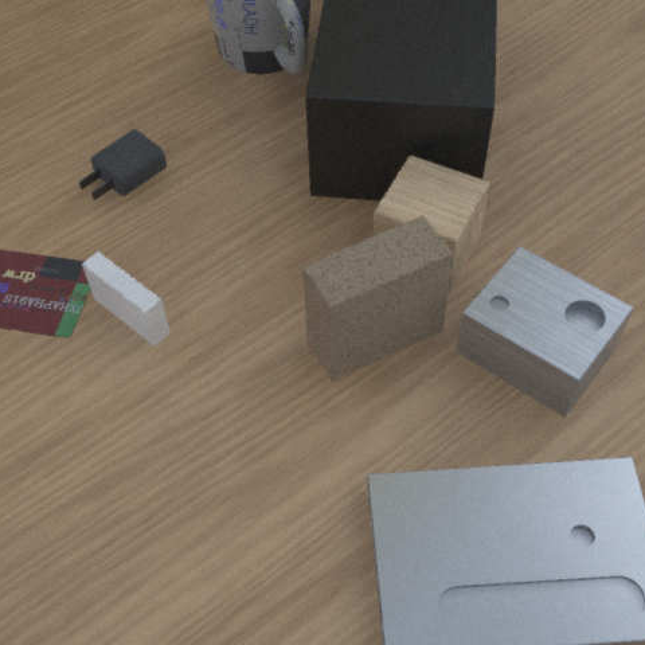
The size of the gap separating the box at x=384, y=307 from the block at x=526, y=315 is 0.013 metres.
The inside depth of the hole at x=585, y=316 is 0.007 metres.
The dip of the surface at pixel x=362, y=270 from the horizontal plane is 0 deg.
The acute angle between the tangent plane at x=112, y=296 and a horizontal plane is 89 deg.
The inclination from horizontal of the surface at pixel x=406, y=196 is 0 deg.
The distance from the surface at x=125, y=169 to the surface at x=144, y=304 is 0.118 metres.
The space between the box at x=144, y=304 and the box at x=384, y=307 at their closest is 0.077 metres.
